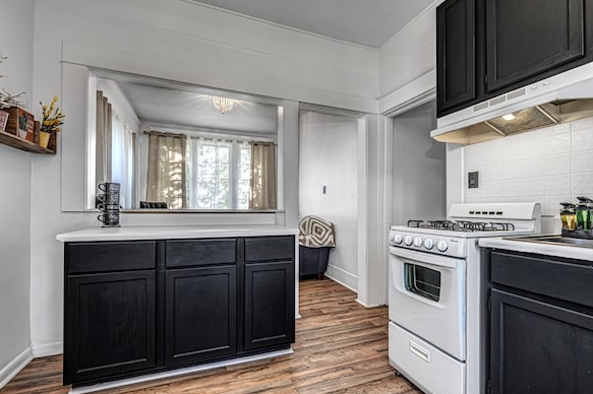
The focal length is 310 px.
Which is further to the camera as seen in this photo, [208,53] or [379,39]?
[379,39]

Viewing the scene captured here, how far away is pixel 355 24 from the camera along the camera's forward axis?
9.49 feet

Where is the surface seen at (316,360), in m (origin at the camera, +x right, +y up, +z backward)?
(0.14, -1.13, -2.08)

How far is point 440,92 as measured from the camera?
2.17 metres

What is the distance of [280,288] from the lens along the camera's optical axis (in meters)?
2.10

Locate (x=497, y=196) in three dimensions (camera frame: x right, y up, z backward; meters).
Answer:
(1.36, 0.00, -2.07)

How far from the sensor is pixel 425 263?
1696 mm

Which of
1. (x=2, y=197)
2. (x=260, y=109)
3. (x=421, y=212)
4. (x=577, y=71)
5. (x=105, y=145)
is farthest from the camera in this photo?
(x=421, y=212)

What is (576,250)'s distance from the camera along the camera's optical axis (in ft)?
3.72

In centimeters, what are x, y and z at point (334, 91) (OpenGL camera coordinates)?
(37, 105, -308)

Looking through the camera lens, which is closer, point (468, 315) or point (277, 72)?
point (468, 315)

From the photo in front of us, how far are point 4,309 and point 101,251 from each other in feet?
2.52

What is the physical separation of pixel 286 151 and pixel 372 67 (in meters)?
1.40

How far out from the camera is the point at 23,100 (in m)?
2.05

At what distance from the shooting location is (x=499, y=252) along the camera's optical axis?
4.70 ft

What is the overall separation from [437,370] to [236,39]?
2863 millimetres

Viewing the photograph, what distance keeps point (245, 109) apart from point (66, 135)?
1.37m

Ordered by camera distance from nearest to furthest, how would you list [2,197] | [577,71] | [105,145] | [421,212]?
[577,71]
[2,197]
[105,145]
[421,212]

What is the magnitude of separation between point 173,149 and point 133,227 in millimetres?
676

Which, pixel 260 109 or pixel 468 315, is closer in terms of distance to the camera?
pixel 468 315

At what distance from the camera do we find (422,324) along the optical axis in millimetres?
1708

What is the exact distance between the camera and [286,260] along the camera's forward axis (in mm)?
2135

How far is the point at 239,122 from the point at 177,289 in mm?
1519
